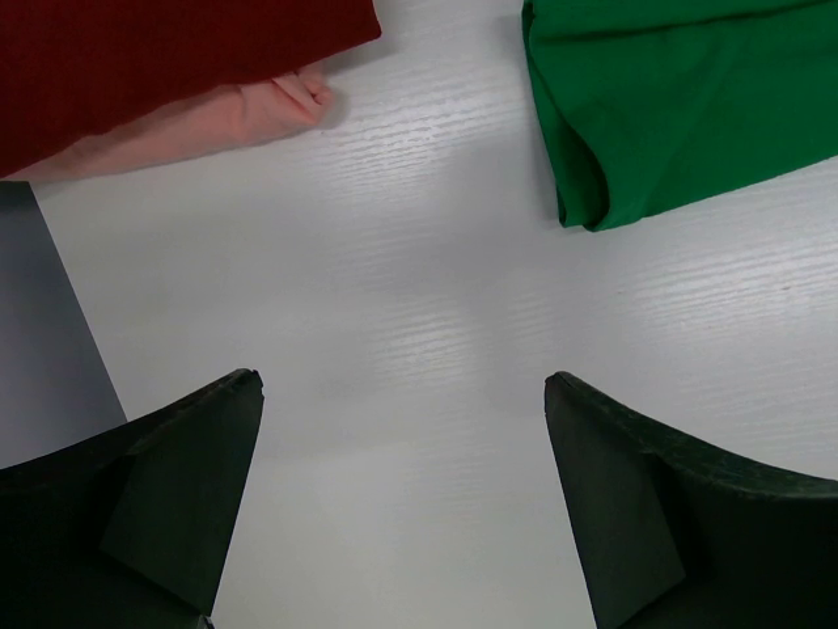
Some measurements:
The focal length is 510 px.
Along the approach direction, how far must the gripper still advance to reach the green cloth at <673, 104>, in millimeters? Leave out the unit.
117

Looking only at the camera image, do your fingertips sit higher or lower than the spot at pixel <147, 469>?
higher

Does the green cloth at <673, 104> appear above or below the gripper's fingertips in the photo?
above

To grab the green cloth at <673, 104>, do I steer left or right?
right

